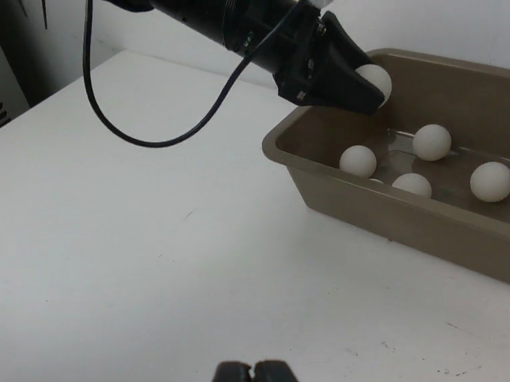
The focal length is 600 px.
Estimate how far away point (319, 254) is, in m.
0.61
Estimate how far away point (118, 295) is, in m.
0.63
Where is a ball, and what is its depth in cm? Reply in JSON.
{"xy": [493, 178], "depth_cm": 59.1}
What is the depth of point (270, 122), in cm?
80.4
